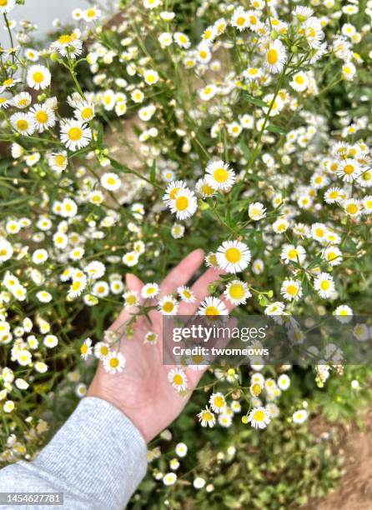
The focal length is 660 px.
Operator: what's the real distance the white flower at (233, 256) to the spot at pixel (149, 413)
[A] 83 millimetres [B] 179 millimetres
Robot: B
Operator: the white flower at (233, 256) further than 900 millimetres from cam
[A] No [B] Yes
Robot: A
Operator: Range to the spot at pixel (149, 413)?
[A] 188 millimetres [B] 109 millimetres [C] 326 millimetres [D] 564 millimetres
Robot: D
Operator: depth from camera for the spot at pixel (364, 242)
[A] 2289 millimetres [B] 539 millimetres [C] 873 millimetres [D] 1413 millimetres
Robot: B
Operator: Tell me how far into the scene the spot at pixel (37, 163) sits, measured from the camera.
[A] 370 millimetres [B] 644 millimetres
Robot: B
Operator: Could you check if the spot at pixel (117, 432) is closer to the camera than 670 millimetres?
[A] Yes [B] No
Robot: A
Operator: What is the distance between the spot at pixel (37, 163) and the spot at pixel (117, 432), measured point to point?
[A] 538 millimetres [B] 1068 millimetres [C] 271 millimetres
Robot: C
